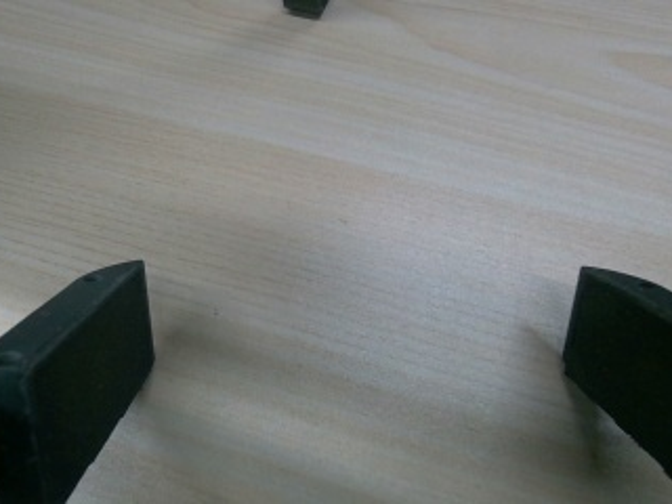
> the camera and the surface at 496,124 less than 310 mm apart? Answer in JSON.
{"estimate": true}
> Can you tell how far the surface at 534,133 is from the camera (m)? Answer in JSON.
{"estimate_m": 0.176}
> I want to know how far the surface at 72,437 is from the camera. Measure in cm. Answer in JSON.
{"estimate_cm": 6.8}
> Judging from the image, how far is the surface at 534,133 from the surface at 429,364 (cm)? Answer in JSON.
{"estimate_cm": 10.1}
